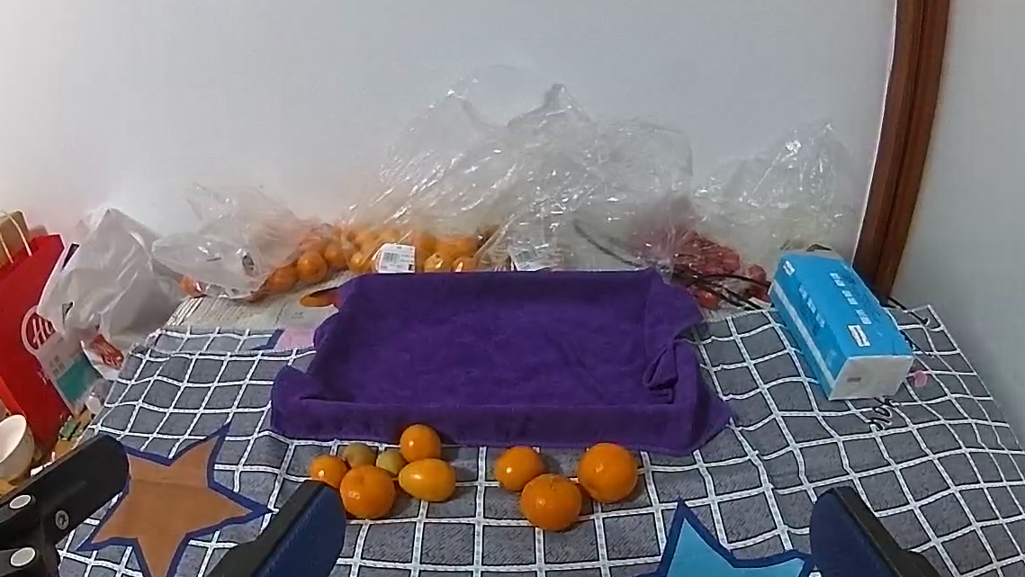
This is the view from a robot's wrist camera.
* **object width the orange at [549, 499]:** 4.3 cm
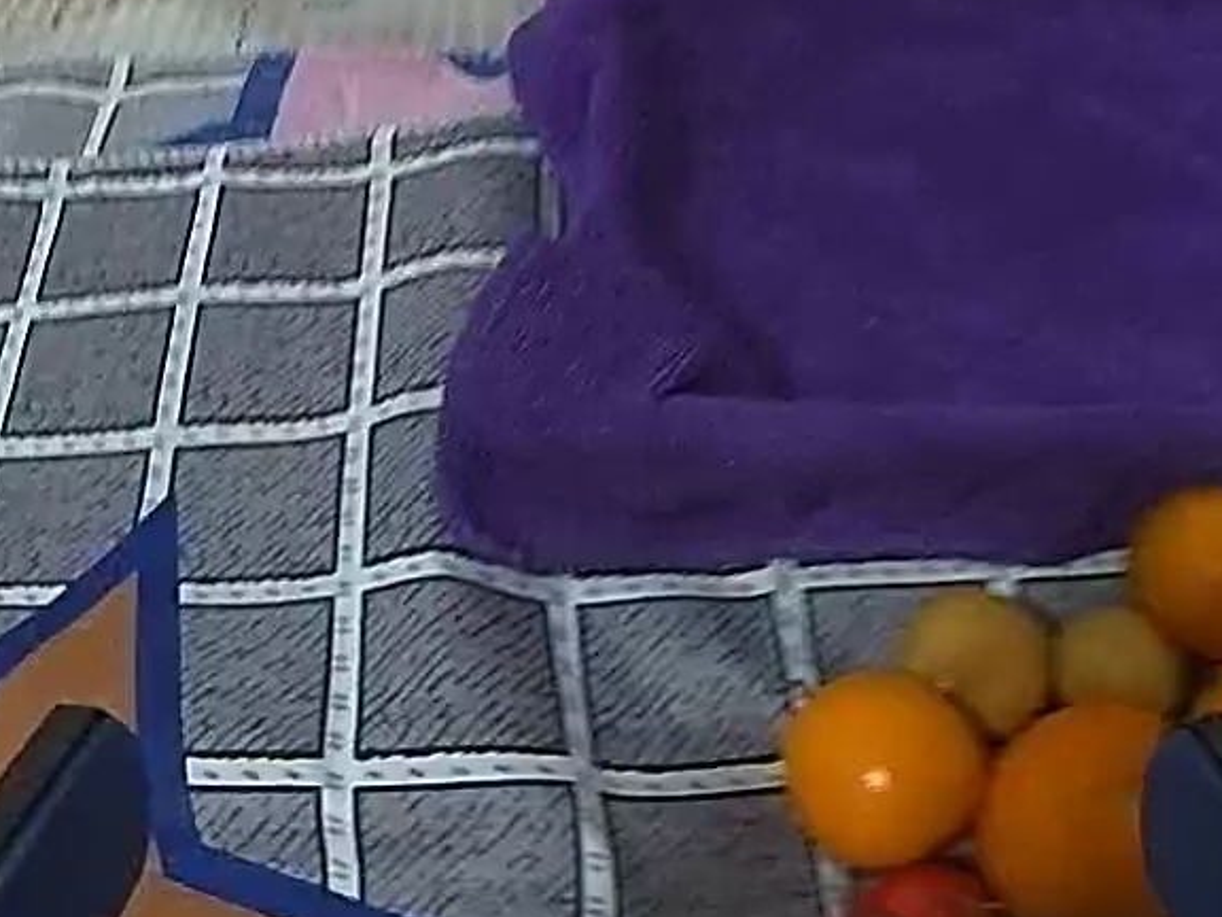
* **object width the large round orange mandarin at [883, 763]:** 3.2 cm
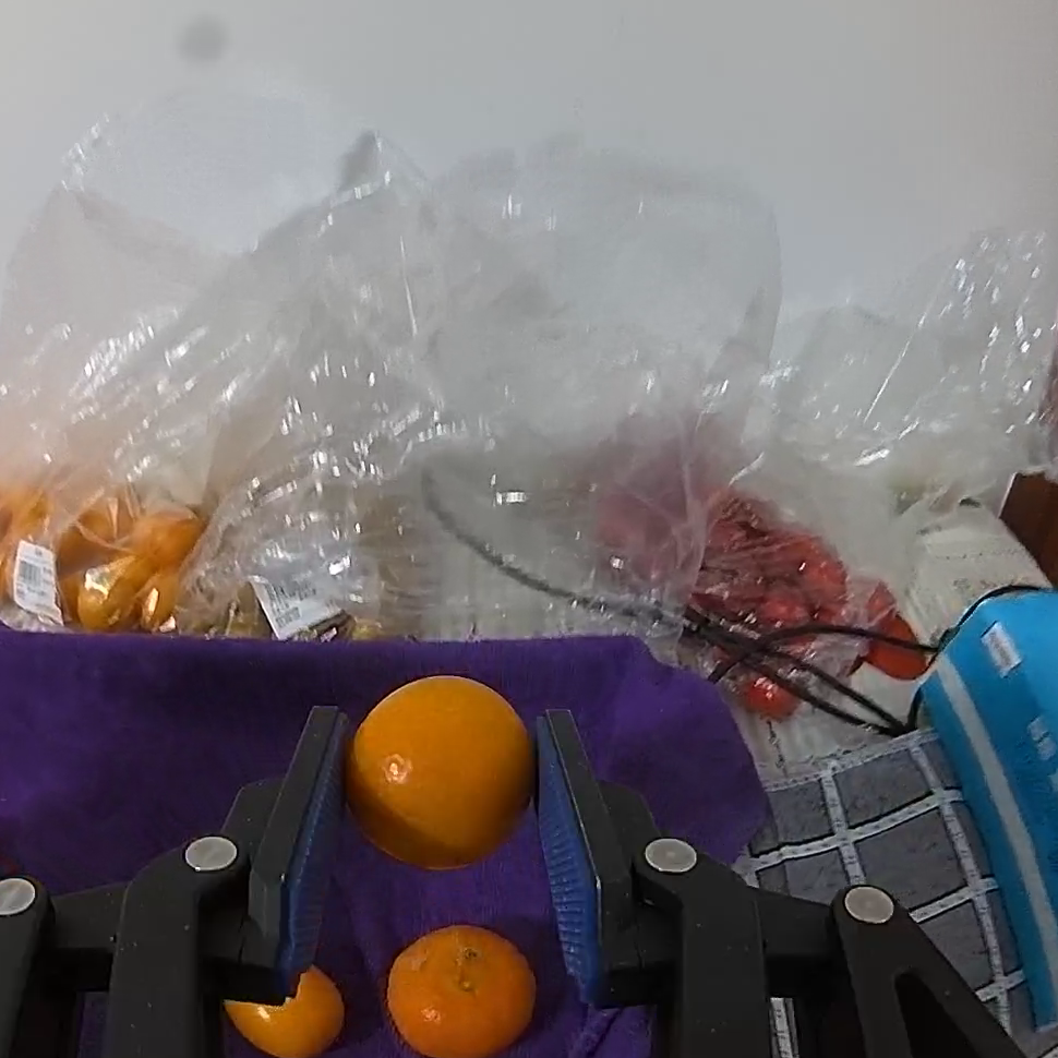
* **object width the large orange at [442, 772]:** 3.2 cm
